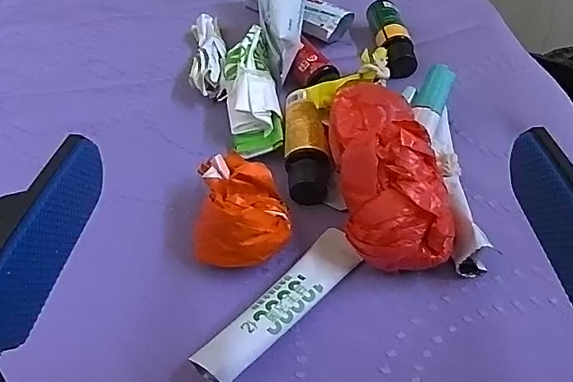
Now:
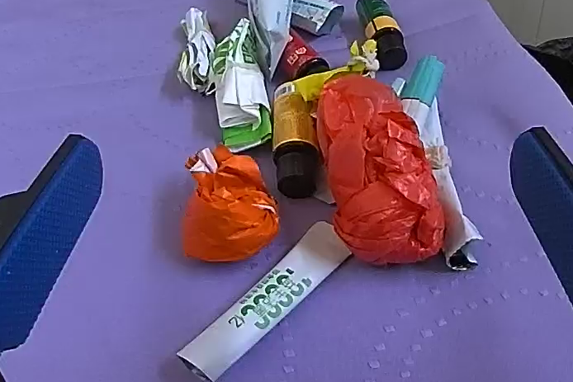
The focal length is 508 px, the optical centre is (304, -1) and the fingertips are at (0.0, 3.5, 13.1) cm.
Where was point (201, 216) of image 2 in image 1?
[214, 222]
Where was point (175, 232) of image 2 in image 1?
[187, 237]
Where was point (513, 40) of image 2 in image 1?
[521, 48]
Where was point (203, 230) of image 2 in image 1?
[216, 236]
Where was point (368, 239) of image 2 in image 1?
[381, 246]
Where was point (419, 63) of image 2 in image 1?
[429, 72]
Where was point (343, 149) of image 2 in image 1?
[356, 157]
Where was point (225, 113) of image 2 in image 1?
[237, 119]
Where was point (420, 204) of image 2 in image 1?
[431, 211]
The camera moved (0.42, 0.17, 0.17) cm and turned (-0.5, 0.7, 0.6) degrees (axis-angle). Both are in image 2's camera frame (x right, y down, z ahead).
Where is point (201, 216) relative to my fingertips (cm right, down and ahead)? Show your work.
Match in image 1: (214, 222)
Lens distortion: too large to triangulate
Estimated depth ≈ 19.2 cm
Right of the camera ≈ -4.2 cm
Down from the camera ≈ 8.9 cm
From the fingertips = (right, down, depth) - fingertips = (-4.2, 8.9, 19.2) - (0.0, 3.5, 13.1) = (-4.2, 5.4, 6.1) cm
Would the fingertips close on that exact spot? no
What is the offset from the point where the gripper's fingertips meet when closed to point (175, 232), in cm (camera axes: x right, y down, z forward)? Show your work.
Match in image 1: (187, 237)
Lens distortion: too large to triangulate
Estimated depth ≈ 22.0 cm
Right of the camera ≈ -6.2 cm
Down from the camera ≈ 11.2 cm
From the fingertips = (right, down, depth) - fingertips = (-6.2, 11.2, 22.0) - (0.0, 3.5, 13.1) = (-6.2, 7.7, 8.9) cm
Would the fingertips close on that exact spot? no
